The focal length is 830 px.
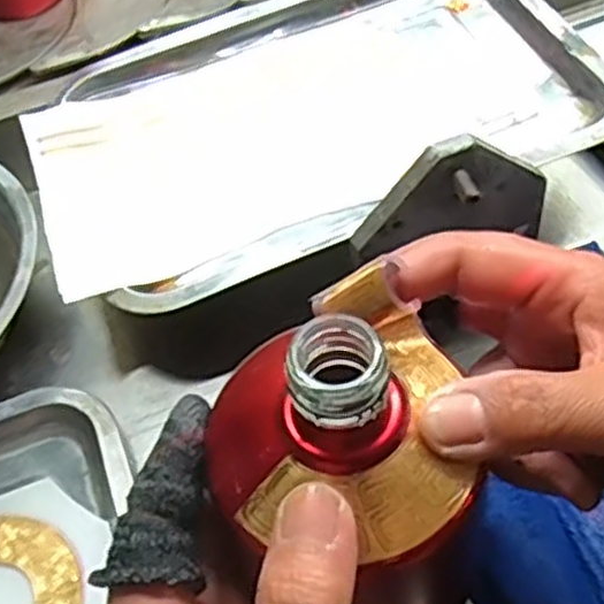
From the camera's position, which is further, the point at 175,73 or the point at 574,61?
the point at 175,73

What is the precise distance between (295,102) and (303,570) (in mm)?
370

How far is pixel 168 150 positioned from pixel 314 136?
0.088 meters

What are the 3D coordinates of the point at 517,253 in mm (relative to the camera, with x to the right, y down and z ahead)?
(64, -14, 246)

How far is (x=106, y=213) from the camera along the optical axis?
0.453 metres

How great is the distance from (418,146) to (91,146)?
0.623ft

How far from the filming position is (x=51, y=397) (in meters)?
0.424

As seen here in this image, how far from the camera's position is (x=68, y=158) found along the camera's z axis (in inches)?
18.63

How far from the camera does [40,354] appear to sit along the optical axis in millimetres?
466

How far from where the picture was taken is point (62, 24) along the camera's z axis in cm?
59.3

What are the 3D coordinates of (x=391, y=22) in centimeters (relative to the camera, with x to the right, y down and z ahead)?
(5.9, -18.2, 53.5)

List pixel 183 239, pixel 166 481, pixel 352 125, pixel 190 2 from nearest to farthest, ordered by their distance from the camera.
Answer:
pixel 166 481, pixel 183 239, pixel 352 125, pixel 190 2

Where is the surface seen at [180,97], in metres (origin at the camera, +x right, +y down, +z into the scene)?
(-0.077, -0.129, 0.520)

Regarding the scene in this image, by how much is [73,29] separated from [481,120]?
0.992 ft

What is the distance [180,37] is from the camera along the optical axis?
542mm

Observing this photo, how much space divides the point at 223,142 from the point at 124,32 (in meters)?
0.144

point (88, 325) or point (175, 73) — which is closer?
point (88, 325)

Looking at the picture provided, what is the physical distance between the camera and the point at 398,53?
523 mm

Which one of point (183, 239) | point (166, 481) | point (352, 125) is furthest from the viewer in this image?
point (352, 125)

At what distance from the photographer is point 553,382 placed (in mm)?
214

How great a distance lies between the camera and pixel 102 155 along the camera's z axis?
48.0cm

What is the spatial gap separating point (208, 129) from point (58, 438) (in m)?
0.205
